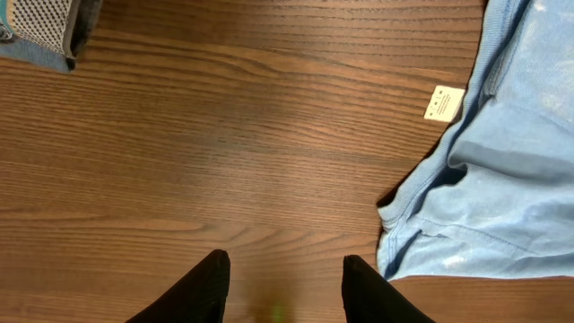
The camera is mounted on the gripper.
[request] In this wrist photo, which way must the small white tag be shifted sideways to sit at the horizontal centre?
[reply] left
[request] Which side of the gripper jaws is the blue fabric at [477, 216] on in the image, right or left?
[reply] right
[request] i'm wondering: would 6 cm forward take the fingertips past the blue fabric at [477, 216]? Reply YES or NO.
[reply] NO.
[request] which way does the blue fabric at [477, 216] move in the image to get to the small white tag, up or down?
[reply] up
